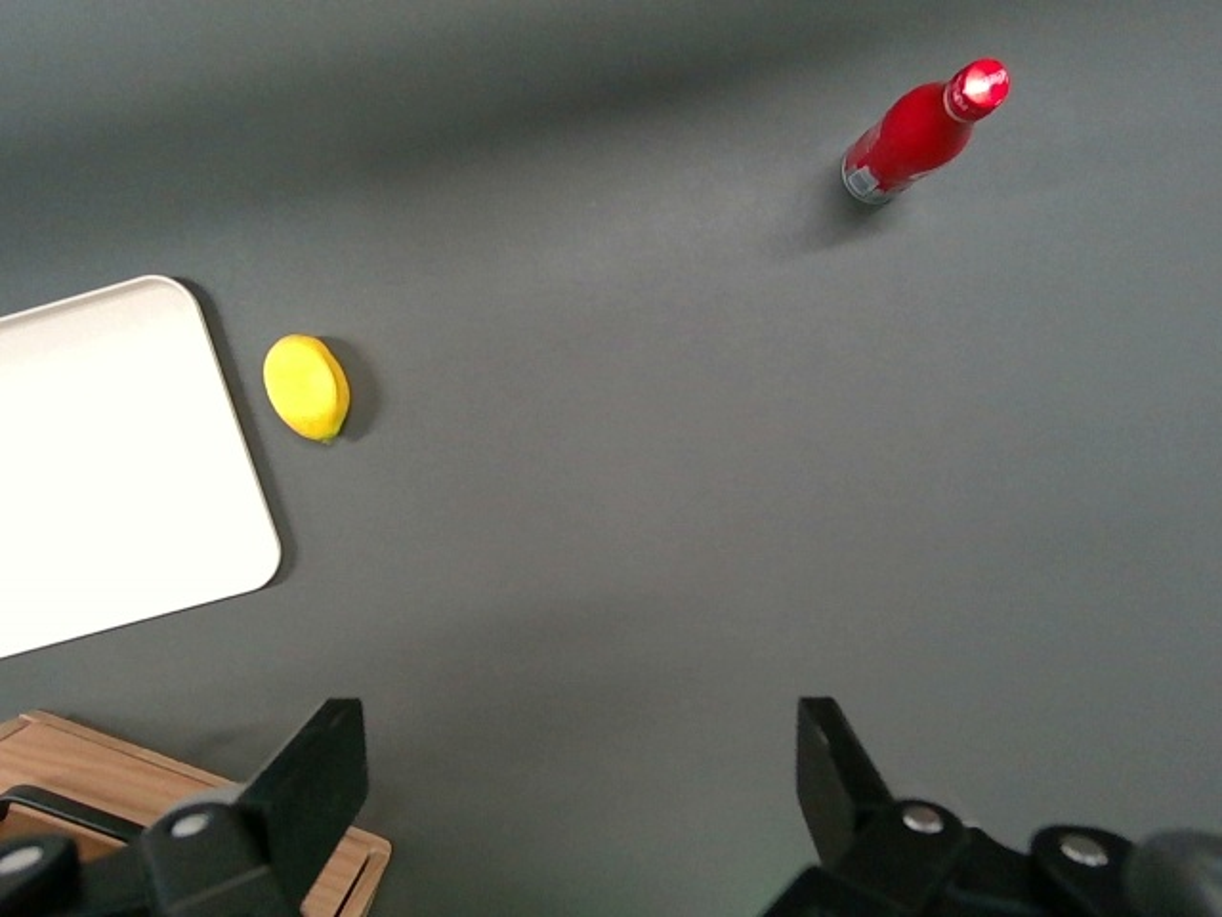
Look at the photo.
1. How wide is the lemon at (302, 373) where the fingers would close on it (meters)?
0.060 m
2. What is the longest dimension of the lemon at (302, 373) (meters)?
0.084 m
